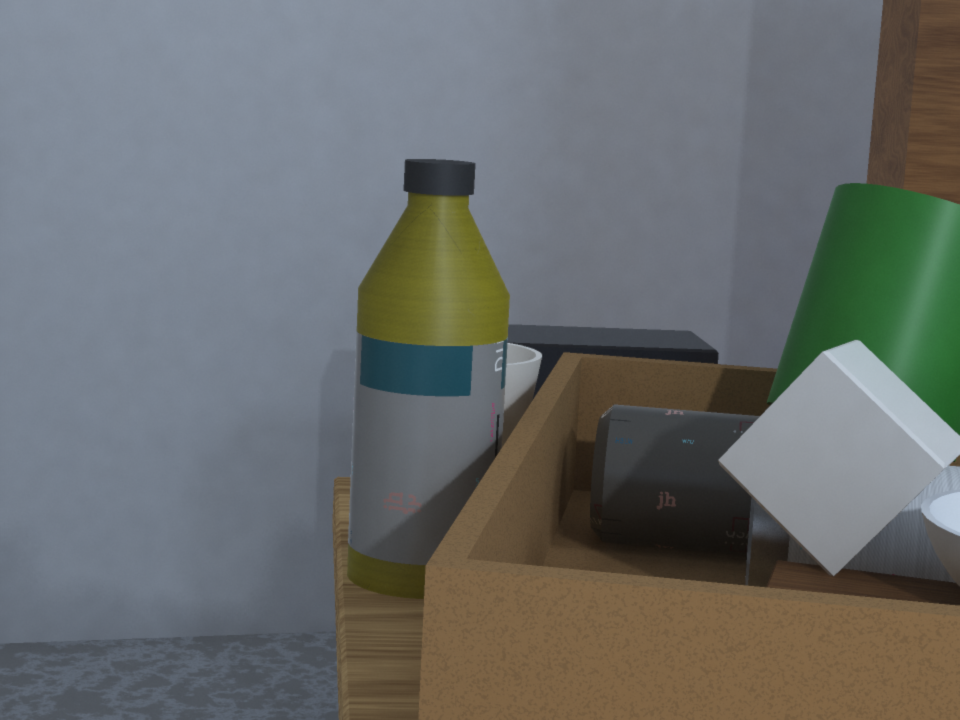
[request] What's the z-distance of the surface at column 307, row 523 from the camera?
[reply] 329.5 cm
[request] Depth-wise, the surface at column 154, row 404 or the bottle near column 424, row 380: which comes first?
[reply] the bottle near column 424, row 380
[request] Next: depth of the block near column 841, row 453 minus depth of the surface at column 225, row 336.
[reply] -256.8 cm
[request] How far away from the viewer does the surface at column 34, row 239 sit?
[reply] 306.7 cm
